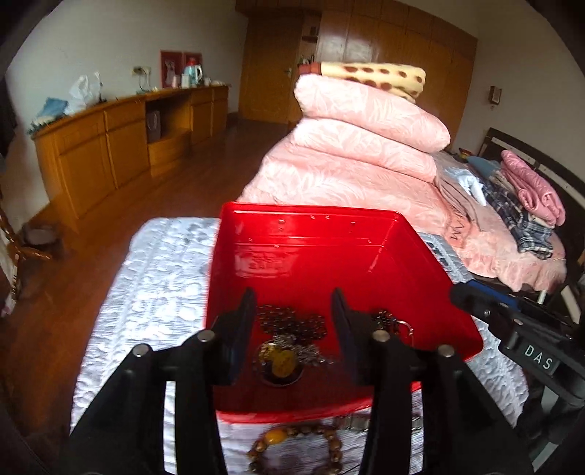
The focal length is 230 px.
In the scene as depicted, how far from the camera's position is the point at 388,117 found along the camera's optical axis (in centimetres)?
68.7

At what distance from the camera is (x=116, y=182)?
1.12 meters

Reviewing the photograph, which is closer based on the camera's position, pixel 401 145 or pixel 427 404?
pixel 427 404

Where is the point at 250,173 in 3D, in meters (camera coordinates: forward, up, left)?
(1.728, 0.535, 0.351)

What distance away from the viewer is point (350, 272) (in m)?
0.29

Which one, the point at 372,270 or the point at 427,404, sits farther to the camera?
the point at 372,270

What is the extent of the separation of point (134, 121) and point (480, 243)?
204.6cm

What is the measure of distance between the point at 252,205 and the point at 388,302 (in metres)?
0.20

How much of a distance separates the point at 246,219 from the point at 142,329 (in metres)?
0.18

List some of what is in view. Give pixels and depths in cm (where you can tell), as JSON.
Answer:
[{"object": "wooden sideboard", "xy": [109, 145]}, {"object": "amber pendant", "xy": [279, 359], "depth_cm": 17.7}, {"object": "red box", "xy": [314, 255], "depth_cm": 30.6}, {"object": "bead bracelet", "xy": [292, 443]}]

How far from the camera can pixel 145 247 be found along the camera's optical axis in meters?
0.27

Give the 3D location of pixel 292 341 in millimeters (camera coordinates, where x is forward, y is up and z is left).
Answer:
(189, -92, 1)

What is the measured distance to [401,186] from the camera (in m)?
0.73

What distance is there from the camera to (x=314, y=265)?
0.29 meters

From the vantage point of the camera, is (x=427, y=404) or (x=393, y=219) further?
(x=393, y=219)

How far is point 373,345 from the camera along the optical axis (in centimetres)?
7.4

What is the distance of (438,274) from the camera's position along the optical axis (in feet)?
0.73

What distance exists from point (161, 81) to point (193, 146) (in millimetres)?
841
